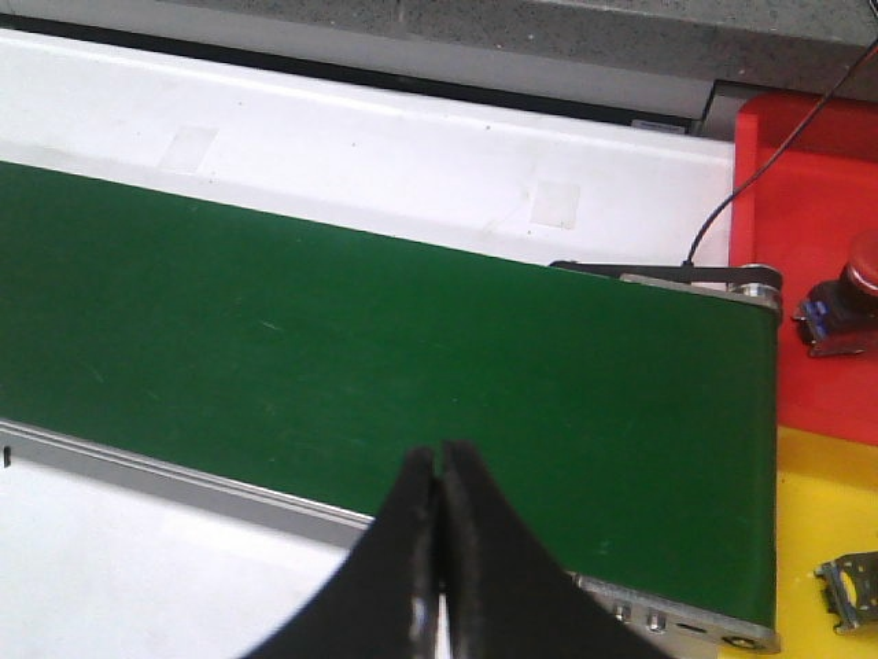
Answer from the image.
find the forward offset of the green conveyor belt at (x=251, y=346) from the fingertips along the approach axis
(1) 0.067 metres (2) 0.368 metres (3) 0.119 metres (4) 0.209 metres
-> (4) 0.209 metres
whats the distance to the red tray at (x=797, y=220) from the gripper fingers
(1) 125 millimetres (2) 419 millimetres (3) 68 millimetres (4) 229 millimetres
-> (2) 419 millimetres
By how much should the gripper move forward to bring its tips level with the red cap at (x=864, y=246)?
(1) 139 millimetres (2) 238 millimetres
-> (2) 238 millimetres
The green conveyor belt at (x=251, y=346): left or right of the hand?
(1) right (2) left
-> (2) left
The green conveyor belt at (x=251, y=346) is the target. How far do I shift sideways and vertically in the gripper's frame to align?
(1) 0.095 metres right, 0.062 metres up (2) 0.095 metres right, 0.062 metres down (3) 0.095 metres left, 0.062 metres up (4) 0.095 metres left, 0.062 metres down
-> (4) 0.095 metres left, 0.062 metres down
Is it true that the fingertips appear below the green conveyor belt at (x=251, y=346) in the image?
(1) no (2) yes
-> (2) yes
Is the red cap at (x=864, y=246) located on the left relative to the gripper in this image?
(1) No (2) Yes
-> (1) No
